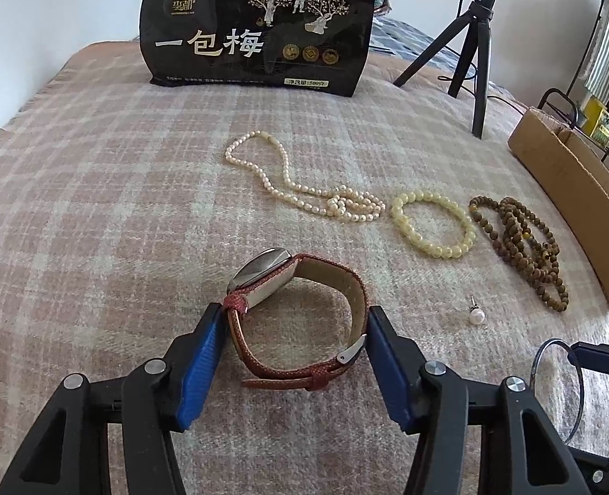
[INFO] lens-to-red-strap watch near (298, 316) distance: 5.1in
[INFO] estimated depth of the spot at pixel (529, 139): 9.9in
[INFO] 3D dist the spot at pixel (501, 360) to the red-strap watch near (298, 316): 4.7in
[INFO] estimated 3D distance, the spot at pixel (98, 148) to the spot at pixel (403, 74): 15.1in
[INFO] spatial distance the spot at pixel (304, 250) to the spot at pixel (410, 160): 5.3in
